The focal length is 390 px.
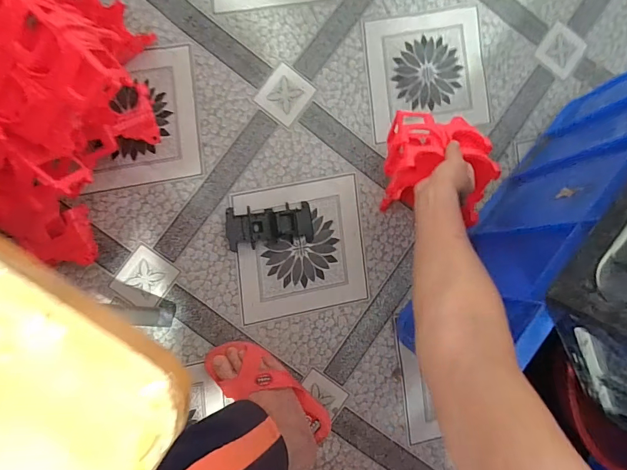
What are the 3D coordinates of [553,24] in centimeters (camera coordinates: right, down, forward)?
(45.9, -40.4, 75.2)

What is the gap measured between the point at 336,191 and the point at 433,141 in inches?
7.56

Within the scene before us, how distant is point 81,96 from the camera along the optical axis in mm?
447

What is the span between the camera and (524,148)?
2.381 feet

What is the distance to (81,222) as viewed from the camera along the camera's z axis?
611mm

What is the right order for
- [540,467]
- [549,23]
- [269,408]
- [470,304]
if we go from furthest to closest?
[549,23] > [269,408] > [470,304] > [540,467]

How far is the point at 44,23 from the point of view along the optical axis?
41.7 centimetres

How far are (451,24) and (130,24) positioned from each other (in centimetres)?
57.4

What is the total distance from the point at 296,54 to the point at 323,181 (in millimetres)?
233

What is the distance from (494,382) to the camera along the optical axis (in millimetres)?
261

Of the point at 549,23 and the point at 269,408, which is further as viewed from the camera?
the point at 549,23

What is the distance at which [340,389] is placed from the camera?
2.270 feet

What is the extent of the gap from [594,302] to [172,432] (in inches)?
11.97

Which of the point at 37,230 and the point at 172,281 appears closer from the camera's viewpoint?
the point at 37,230

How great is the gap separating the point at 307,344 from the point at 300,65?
497 mm

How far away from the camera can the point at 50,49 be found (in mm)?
429

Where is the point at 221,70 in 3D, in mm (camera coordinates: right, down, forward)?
(-162, -290, 690)

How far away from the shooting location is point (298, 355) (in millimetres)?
684

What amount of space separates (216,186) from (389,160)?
11.74 inches

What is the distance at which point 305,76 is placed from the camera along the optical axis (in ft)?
2.311

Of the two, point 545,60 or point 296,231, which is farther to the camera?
point 545,60

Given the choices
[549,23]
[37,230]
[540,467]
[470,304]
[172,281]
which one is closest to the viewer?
[540,467]

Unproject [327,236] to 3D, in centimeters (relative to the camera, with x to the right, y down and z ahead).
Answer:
(2.5, 0.3, 70.3)
